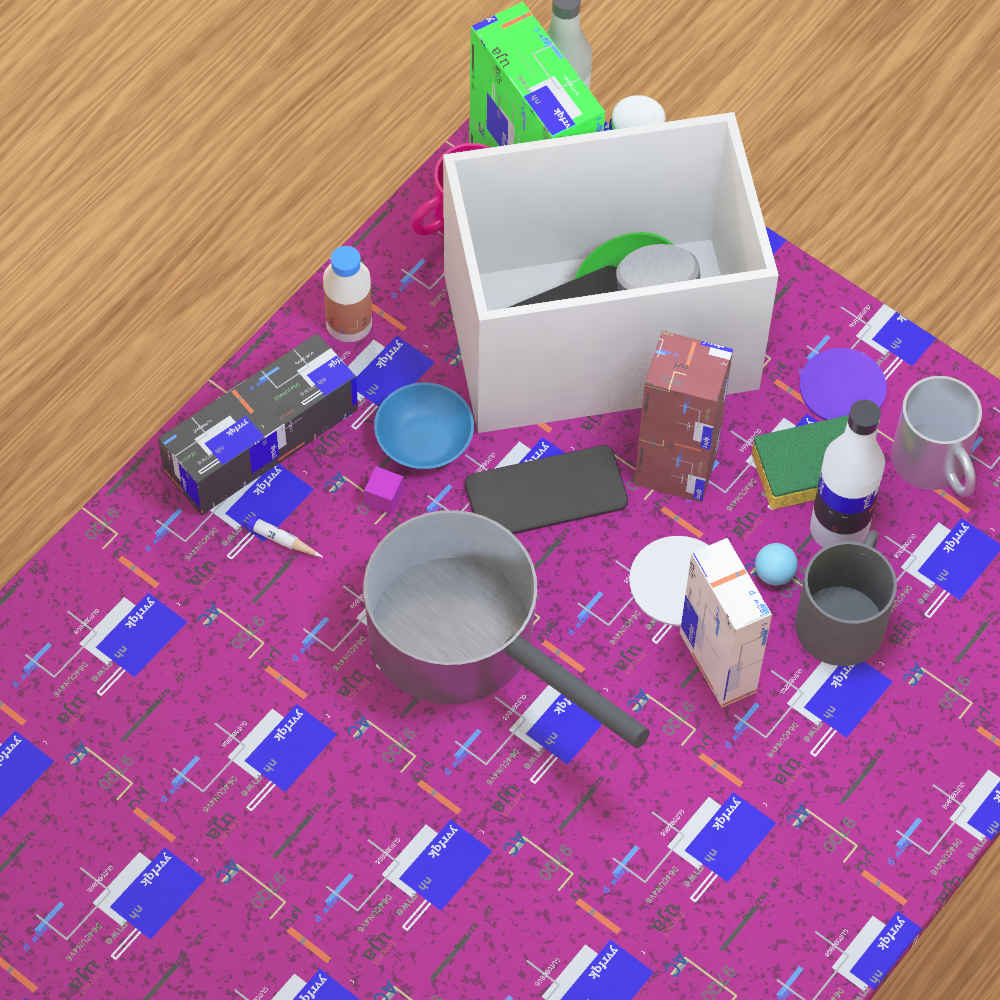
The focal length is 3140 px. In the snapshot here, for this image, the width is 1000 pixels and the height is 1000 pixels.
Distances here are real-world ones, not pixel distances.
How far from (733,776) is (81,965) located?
0.66 m

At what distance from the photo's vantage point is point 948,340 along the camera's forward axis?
4.14 meters

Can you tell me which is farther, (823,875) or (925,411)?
(925,411)

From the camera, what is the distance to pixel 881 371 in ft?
10.84

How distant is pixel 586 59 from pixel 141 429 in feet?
3.28

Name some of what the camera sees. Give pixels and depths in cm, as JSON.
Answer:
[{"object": "block", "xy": [383, 490], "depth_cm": 319.6}, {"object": "box", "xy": [682, 415], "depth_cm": 309.0}]

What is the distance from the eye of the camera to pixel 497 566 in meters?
3.17

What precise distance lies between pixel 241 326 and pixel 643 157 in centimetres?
104.7

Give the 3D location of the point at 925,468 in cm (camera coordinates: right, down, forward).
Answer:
(43.4, -3.2, 320.4)

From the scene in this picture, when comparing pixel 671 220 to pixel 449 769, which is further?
pixel 671 220

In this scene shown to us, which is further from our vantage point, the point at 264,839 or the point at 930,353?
the point at 930,353

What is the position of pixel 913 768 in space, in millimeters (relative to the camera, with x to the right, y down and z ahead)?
(406, 264, 3089)

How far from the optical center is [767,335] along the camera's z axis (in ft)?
10.50

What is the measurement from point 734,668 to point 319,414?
514 mm

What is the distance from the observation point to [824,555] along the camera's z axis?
3.11 metres

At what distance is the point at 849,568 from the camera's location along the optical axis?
314.4 cm

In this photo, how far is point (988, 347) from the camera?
414.0 cm

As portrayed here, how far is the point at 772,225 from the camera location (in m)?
4.23
